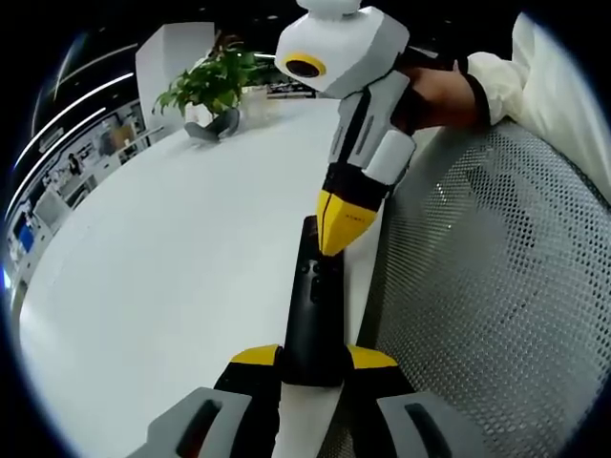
Which sits further from the lens, pixel x=485, y=206 or pixel x=299, y=239? Answer: Pixel x=299, y=239 sits farther back.
Which sits further from the lens, pixel x=416, y=204 or pixel x=254, y=183? Answer: Pixel x=254, y=183 sits farther back.
Which sits further from the lens, pixel x=267, y=326 or pixel x=329, y=129? Answer: Pixel x=329, y=129 sits farther back.
distance from camera to pixel x=337, y=406, in metres? No need to be exact. Answer: That's 0.09 m.
